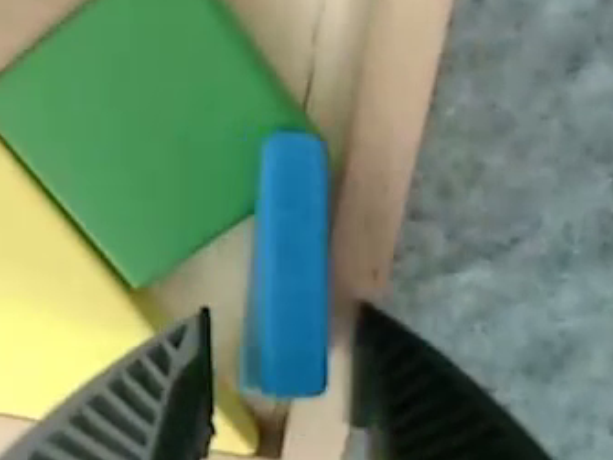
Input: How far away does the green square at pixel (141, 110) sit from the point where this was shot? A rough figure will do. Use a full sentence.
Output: The estimated depth of the green square at pixel (141, 110) from the camera is 4 in.
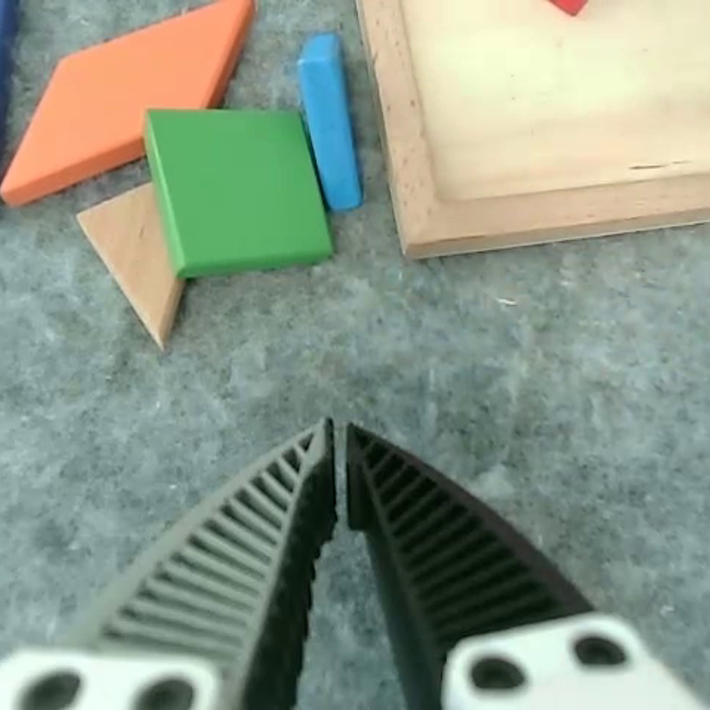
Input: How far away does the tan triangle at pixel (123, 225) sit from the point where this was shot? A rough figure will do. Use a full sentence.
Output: The estimated depth of the tan triangle at pixel (123, 225) from the camera is 6 in.
